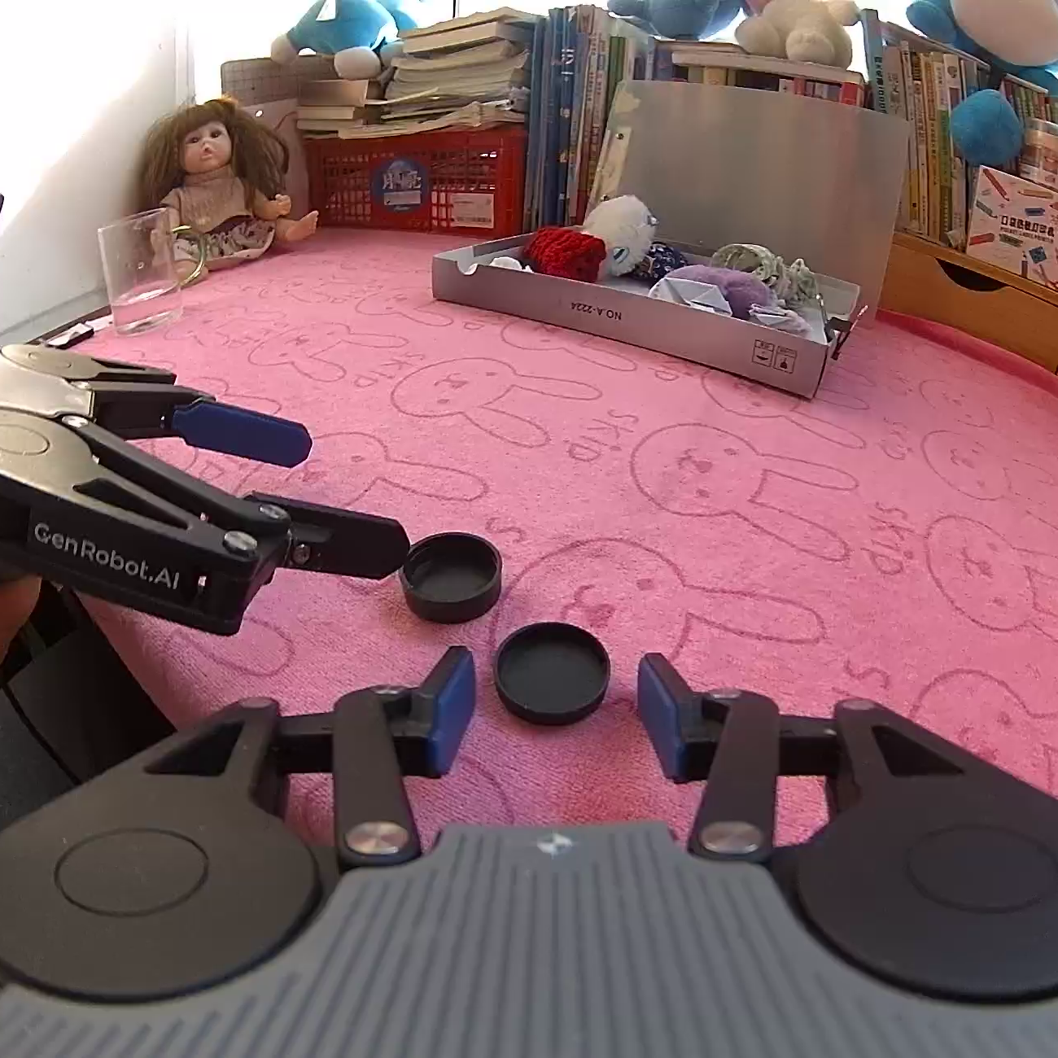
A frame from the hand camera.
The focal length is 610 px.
Operator: With sorted(objs, key=lambda o: -o.x), would the doll appear before or after a detection at the image's centre column?
Robot: after
Operator: Rotate the picture so its left edge becomes the top. Is the deeper cap at 452,574 now below or above the doll?
Robot: below
Operator: If this photo were flipped upside down, would the deeper cap at 452,574 appear below the doll?
Robot: no
Operator: Comparing closeness to the camera, which of these claims is a mistake: the doll is nearer or the shallower cap at 552,671 is nearer?
Robot: the doll is nearer
